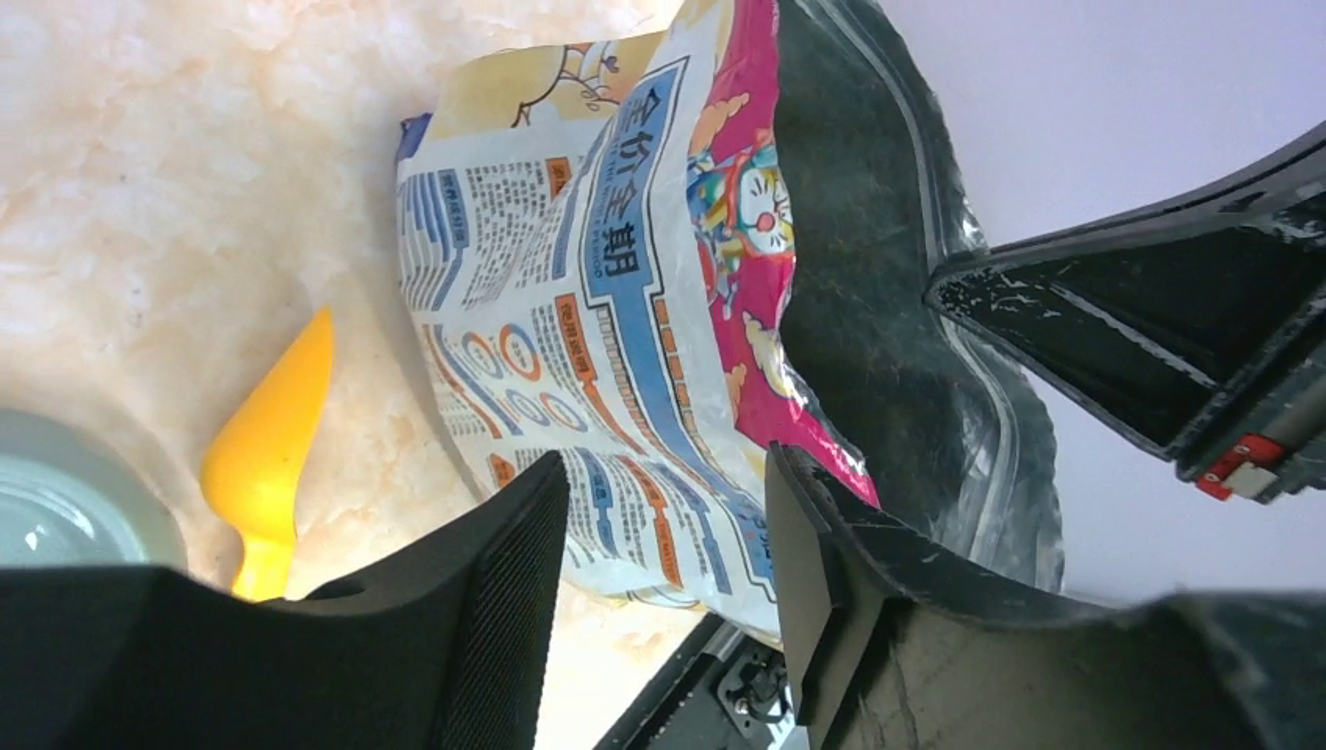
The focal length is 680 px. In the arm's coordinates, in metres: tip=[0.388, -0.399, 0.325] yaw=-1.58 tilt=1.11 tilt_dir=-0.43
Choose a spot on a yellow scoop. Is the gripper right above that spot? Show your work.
Yellow scoop: pixel (255, 457)
Going straight down, the gripper lands at: (331, 444)
Error right in the picture: about -0.045 m
Error up in the picture: about -0.004 m
Picture right, in the arm's axes = (cos(yaw), sin(yaw)) = (cos(-1.58), sin(-1.58)) = (-0.009, -1.000)
Picture up, in the arm's axes = (-sin(yaw), cos(yaw)) = (1.000, -0.009)
Move = error right * picture right + error up * picture up = -0.045 * (-0.009, -1.000) + (-0.004) * (1.000, -0.009) = (-0.004, 0.045) m
Target = tip + move = (0.388, -0.399) + (-0.004, 0.045) = (0.384, -0.354) m
Length of the move = sqrt((-0.004)^2 + 0.045^2) = 0.045 m
Lined up (within 0.02 m)? 0.045 >= 0.02, so no
